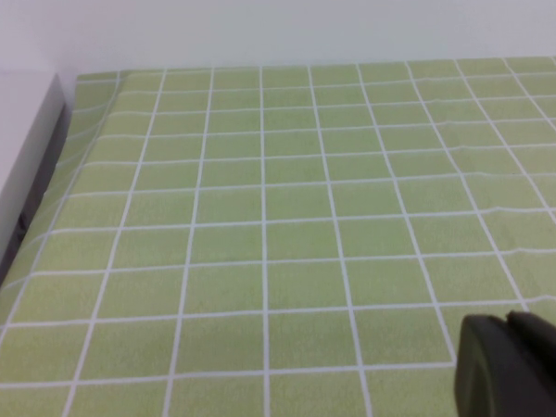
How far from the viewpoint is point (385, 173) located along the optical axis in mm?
457

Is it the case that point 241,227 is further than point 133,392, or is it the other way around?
point 241,227

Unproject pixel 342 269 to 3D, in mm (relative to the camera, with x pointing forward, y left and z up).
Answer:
(369, -42, -40)

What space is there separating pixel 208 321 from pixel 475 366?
0.253 metres

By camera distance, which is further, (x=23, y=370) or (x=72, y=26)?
(x=72, y=26)

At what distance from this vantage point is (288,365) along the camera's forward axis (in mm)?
309

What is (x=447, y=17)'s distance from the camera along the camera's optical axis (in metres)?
0.604

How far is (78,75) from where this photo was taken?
2.091 ft

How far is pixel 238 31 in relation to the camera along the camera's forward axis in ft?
1.998

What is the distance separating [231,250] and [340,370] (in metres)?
0.121

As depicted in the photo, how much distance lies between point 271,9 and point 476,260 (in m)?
0.358

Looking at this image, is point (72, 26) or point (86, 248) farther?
point (72, 26)

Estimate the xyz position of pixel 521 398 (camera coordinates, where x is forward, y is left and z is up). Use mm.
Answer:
(80, -34, -27)

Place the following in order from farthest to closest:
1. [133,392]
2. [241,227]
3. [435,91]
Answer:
[435,91]
[241,227]
[133,392]

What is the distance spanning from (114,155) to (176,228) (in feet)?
0.416

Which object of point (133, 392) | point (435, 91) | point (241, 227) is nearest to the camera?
point (133, 392)

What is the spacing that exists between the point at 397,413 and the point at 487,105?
0.360 m

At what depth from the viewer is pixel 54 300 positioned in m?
0.357

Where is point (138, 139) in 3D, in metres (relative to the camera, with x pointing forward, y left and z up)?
(0.517, 0.127, 0.063)

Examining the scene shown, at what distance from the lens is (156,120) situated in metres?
0.543

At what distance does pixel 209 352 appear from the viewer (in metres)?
0.318

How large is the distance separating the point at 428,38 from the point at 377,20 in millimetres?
61

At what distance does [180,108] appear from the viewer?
562mm
